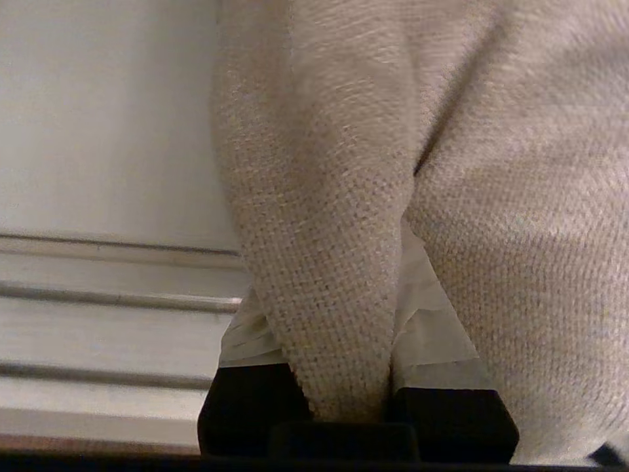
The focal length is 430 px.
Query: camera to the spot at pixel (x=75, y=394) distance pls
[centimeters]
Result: 22.1
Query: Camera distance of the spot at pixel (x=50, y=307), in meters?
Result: 0.228
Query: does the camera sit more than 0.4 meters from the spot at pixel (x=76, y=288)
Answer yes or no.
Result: No.
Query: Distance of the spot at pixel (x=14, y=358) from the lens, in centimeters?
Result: 22.1
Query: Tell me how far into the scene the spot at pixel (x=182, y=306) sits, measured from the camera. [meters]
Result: 0.234
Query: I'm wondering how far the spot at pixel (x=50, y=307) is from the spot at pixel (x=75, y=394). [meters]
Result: 0.049
